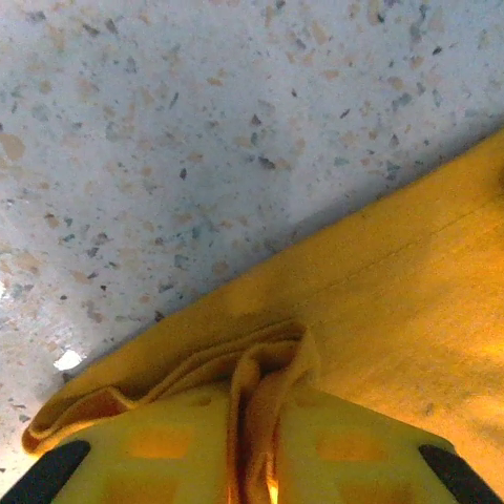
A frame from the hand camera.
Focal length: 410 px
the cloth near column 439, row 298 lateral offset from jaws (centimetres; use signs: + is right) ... 4
